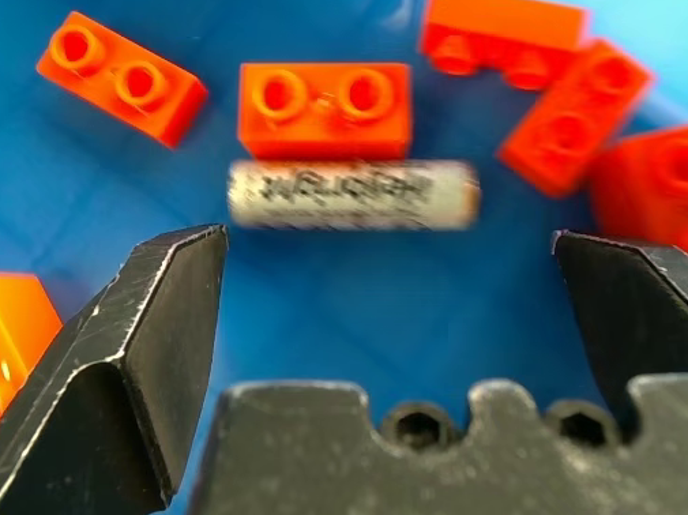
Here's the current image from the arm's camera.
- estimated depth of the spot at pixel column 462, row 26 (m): 0.104
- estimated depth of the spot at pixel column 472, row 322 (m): 0.111
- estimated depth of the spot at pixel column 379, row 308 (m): 0.112
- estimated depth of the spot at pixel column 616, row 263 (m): 0.084
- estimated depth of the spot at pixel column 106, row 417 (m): 0.063
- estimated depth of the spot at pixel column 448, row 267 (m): 0.112
